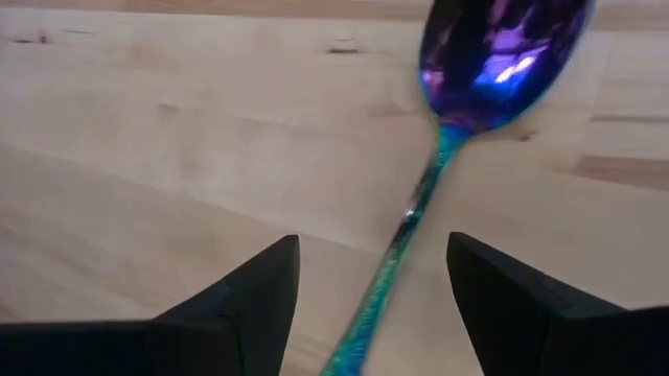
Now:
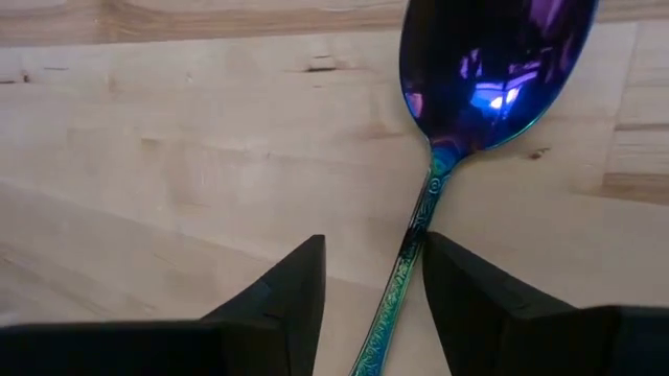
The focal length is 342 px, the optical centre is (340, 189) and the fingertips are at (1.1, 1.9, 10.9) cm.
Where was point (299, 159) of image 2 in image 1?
[313, 132]
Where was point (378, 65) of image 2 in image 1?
[395, 51]
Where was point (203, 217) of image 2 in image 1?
[212, 183]
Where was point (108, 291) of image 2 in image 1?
[104, 255]
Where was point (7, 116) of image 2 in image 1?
[17, 73]
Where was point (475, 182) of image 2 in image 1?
[474, 159]
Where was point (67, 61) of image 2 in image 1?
[90, 25]
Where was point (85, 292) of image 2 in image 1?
[79, 256]
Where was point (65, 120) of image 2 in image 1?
[78, 82]
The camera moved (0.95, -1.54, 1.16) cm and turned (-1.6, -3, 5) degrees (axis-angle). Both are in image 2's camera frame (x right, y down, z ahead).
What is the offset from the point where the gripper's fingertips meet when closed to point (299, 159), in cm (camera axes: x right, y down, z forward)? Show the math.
Same point in image 1: (313, 132)
Lens distortion: small
Without the rotation = (313, 132) rotated by (1.6, 3, -5) degrees = (326, 124)
Disparity in y = 124 - 159 = -35 px
Pixels from centre = 124 - 189 = -65 px
Depth = (focal length × move down - pixels from centre × move ahead) / disparity = (342 × (-1.54) - (-65) × 1.16) / (-35) = (-526.68 - (-75.4)) / (-35) = -451.28 / (-35) = 12.9 cm
Right of the camera = (x - centre x) × depth / focal length = (299 - 340) × 12.9 / 342 = -1.5 cm
Down from the camera = (y - centre y) × depth / focal length = (159 - 189) × 12.9 / 342 = -1.1 cm
From the fingertips = (right, down, depth) - fingertips = (-1.5, -1.1, 12.9) - (1.1, 1.9, 10.9) = (-2.6, -3.0, 2.0) cm
Between the fingers? no
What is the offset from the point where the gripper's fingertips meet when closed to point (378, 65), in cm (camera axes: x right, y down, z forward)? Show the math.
Same point in image 1: (395, 51)
Lens distortion: small
Without the rotation = (395, 51) rotated by (1.6, 3, -5) degrees = (401, 33)
Disparity in y = 33 - 65 = -32 px
Pixels from centre = 33 - 189 = -156 px
Depth = (focal length × move down - pixels from centre × move ahead) / disparity = (342 × (-1.54) - (-156) × 1.16) / (-32) = (-526.68 - (-180.96)) / (-32) = -345.72 / (-32) = 10.8 cm
Right of the camera = (x - centre x) × depth / focal length = (378 - 340) × 10.8 / 342 = 1.2 cm
Down from the camera = (y - centre y) × depth / focal length = (65 - 189) × 10.8 / 342 = -3.9 cm
From the fingertips = (right, down, depth) - fingertips = (1.2, -3.9, 10.8) - (1.1, 1.9, 10.9) = (0.1, -5.8, -0.1) cm
Between the fingers? no
